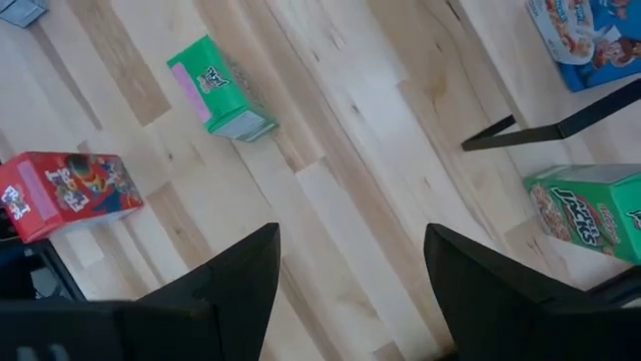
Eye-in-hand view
Q: what depth is the blue cereal box at pixel column 588, row 28 at
Answer in millimeters. Use a full sentence.
A: The blue cereal box at pixel column 588, row 28 is at a depth of 190 mm.
Q: need to line up on the blue cereal box at pixel column 588, row 28, how much each way
Answer in millimeters. Use a full sentence.
A: To line the gripper up with the blue cereal box at pixel column 588, row 28, it should move 147 mm to the right and 75 mm up.
Q: Does the green box at pixel column 586, row 196 sit on the left-hand side of the gripper in this picture? Answer yes or no.
A: No
Q: Along the tool's pointing axis, how far past the tip is the green box at pixel column 586, row 196 in millimeters? Use a full sentence.
A: Along the tool axis, the green box at pixel column 586, row 196 sits beyond the tool tip by 168 mm.
